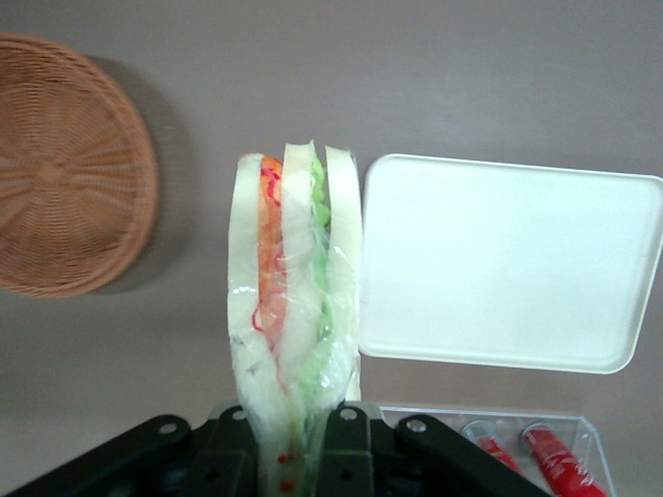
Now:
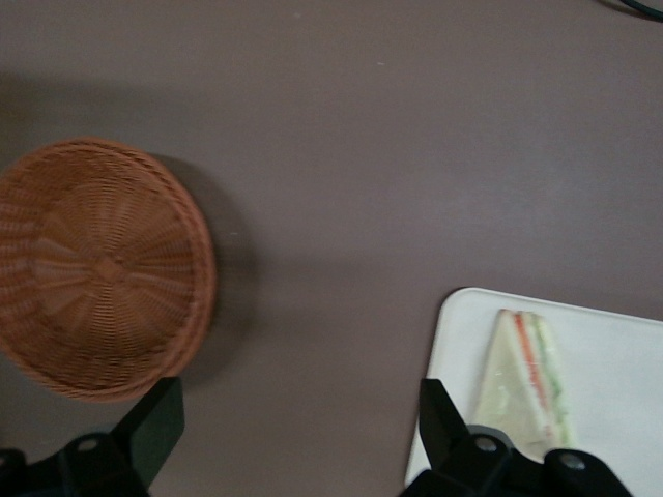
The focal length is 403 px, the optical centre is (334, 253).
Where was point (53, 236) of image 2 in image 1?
out of view
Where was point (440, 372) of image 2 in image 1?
[372, 236]
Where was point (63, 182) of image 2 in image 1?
out of view
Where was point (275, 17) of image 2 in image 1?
out of view
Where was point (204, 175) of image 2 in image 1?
[131, 72]
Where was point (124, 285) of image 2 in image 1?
[69, 188]
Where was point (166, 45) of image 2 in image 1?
out of view
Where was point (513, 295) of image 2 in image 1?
[429, 159]
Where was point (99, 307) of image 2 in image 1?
[48, 212]
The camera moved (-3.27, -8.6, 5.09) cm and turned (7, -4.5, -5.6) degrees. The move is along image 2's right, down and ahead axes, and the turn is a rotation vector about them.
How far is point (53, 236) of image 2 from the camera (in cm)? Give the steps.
Same point in image 1: out of view, so can't triangulate
Depth ~ 48.4 cm
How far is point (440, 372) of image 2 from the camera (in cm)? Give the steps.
Same point in image 1: (372, 236)
Lens distortion: small
Without the rotation = (372, 236) rotated by (-7, 4.5, 5.6) degrees = (403, 291)
Disparity in y = 291 - 372 = -81 px
Pixels from centre = 291 - 253 = 38 px
Depth = (focal length * move down - pixels from centre * move ahead) / disparity = (403 * (-8.6) - 38 * 5.09) / (-81) = (-3465.8 - 193.42) / (-81) = -3659.22 / (-81) = 45.2 cm
